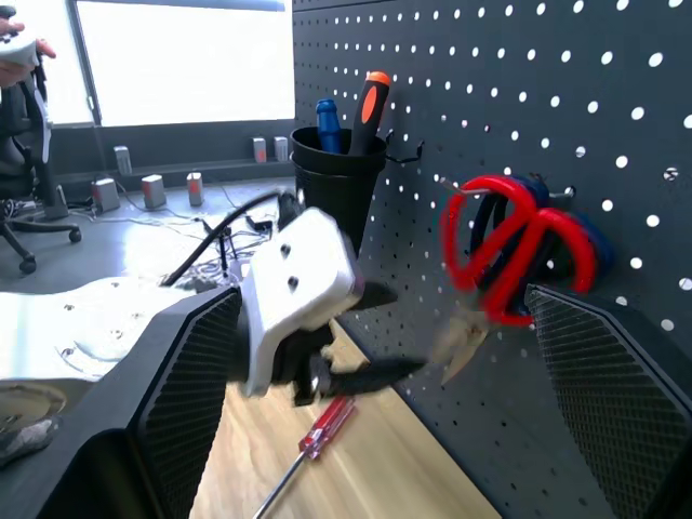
- Need the camera-distance difference: the red-handled screwdriver located at (325,427) minus the surface at (506,372). Give it in cm.
- By about 11.2 cm.
